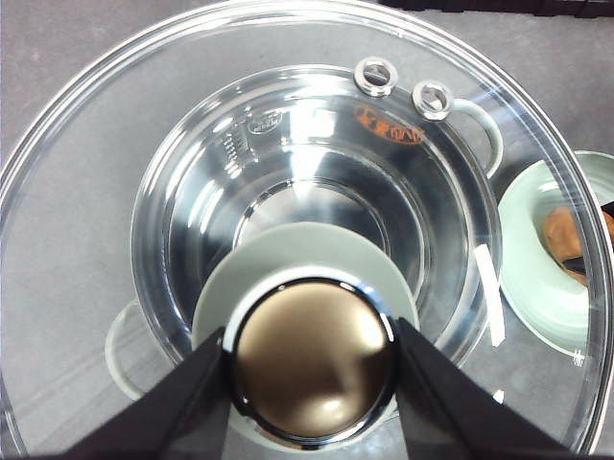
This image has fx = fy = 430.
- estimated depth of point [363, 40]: 18 in
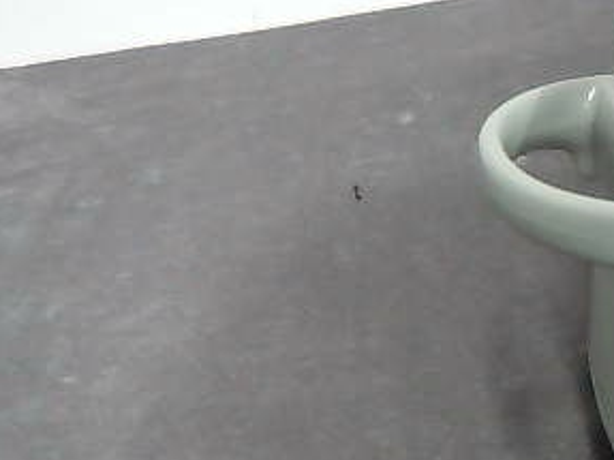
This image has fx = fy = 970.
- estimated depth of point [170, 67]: 28 in
